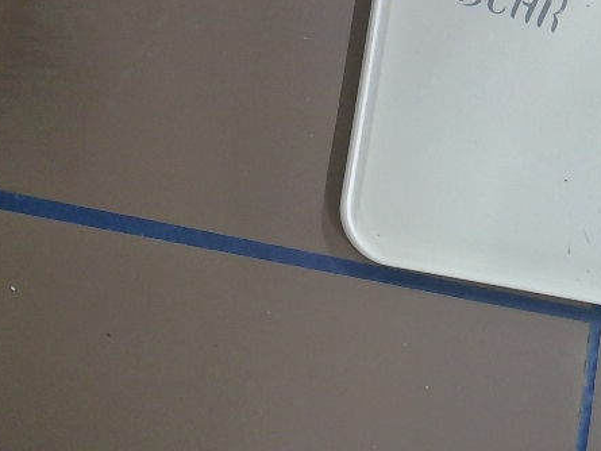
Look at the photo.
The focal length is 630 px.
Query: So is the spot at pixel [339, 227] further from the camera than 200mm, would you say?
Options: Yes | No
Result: Yes
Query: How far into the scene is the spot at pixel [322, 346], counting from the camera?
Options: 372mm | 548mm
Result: 372mm
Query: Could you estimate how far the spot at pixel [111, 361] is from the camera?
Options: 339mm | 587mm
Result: 339mm
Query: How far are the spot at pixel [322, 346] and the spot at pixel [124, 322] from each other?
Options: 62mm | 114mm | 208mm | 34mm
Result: 114mm
